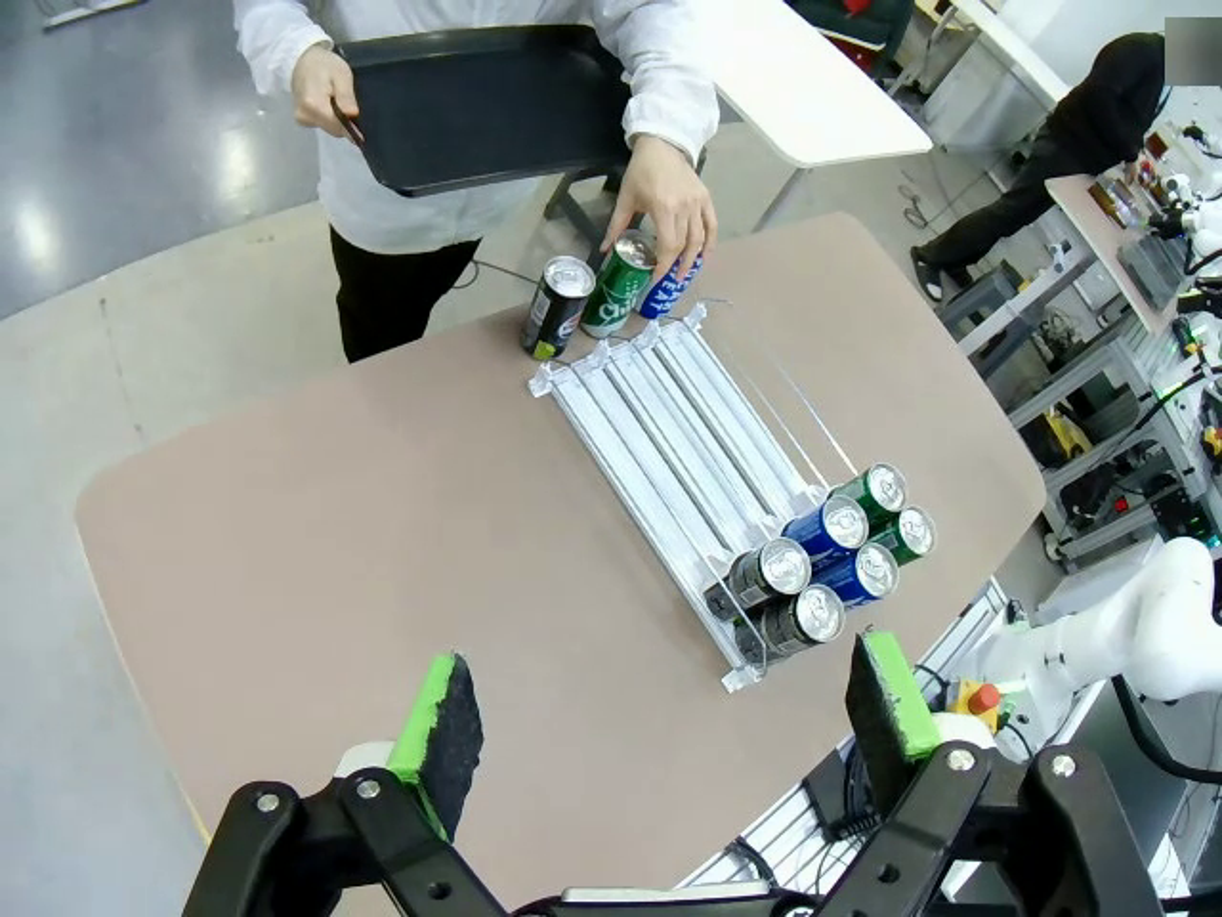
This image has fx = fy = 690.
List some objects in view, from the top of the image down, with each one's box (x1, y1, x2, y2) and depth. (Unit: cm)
white table: [695, 0, 932, 229]; 125.7 cm
white table: [890, 0, 1069, 107]; 258.6 cm
white table: [959, 176, 1174, 355]; 164.2 cm
white table: [78, 214, 1043, 902]; 55.4 cm
black soda can: [521, 256, 596, 361]; 65.1 cm
black soda can: [705, 537, 811, 621]; 58.5 cm
black soda can: [735, 585, 846, 665]; 58.7 cm
red emergency stop button: [968, 684, 1001, 716]; 82.8 cm

